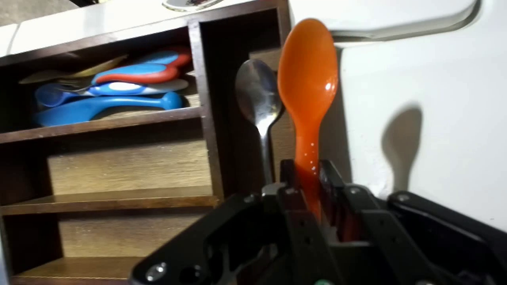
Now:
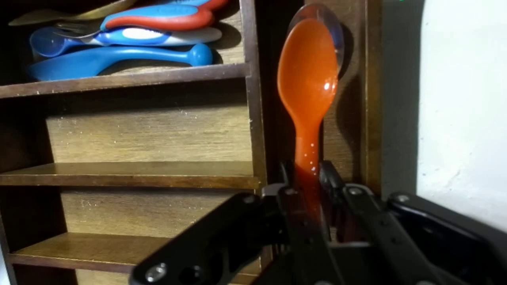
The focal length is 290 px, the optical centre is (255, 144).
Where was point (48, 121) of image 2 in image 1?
[49, 159]
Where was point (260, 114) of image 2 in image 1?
[215, 145]
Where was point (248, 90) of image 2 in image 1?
[204, 127]
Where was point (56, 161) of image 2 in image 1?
[55, 193]
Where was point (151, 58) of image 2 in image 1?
[132, 105]
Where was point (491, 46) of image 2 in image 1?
[395, 83]
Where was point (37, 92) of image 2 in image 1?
[40, 136]
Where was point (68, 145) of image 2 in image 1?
[66, 178]
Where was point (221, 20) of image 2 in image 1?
[186, 73]
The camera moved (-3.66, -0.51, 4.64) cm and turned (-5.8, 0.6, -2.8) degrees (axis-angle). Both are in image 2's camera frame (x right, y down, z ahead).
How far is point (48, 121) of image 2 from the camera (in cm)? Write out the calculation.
In image 1: (49, 159)
Lens distortion: small
Without the rotation = (49, 159) rotated by (5.8, -0.6, 2.8) degrees = (44, 119)
Shift in x = 44 − 48 = -4 px, too small to triangulate
Depth by eye ≈ 27.1 cm
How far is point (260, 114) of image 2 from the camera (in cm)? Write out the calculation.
In image 1: (215, 145)
Lens distortion: small
Without the rotation = (215, 145) rotated by (5.8, -0.6, 2.8) degrees = (212, 113)
Shift in x = 212 − 260 = -48 px
Pixels from centre = 212 − 255 = -43 px
Depth = (focal length × move right − pixels from centre × move ahead) / shift = (290 × (-3.66) − (-43) × 4.64) / (-48) = (-1061.4 − (-199.52)) / (-48) = -861.88 / (-48) = 18.0 cm
